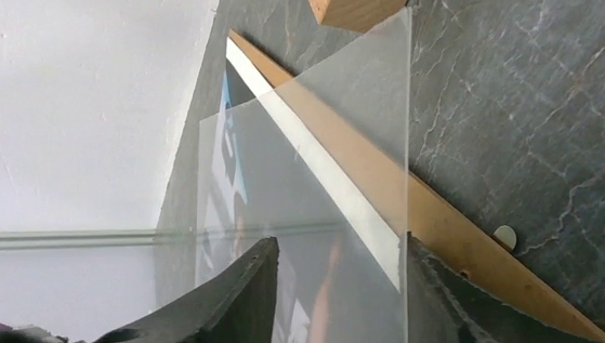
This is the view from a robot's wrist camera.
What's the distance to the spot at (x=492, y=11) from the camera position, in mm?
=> It's 128 millimetres away.
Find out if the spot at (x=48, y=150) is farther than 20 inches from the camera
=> Yes
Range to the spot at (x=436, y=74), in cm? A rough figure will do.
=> Somewhere near 15 centimetres.
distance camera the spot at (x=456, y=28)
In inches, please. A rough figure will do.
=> About 6 inches.
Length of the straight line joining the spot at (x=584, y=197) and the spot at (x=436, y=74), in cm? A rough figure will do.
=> It's about 7 centimetres.
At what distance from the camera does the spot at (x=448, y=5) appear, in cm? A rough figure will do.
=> 15 centimetres.
